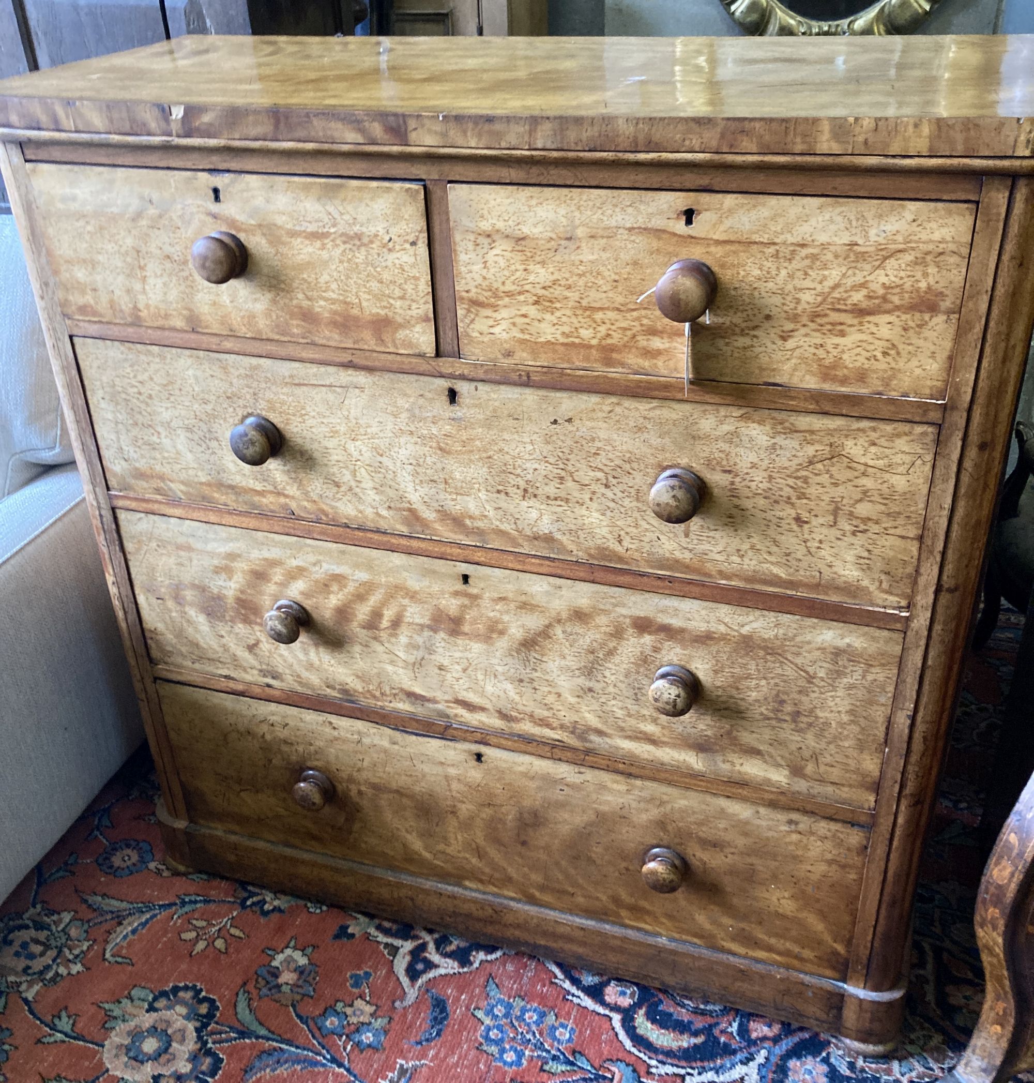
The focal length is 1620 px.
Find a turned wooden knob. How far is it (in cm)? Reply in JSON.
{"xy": [685, 290], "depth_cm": 141.7}
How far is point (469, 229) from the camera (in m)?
1.50
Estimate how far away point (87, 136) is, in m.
1.58
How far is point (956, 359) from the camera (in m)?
1.42
